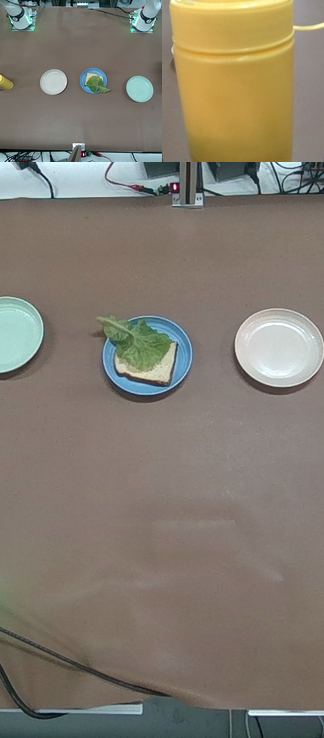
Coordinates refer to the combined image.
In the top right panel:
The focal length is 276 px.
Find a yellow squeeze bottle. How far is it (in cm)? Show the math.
Pixel: (234, 100)
Edges: (176, 73), (293, 65)
Size in pixels = sqrt((293 - 176)^2 + (73 - 65)^2) = 117 px
Physical size ≈ 5.6 cm
Distance = focal length * physical size / size in pixels = 276 * 5.6 / 117 = 13.2 cm
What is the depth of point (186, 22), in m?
0.113
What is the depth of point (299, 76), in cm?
41.7
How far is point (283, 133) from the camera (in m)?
0.143
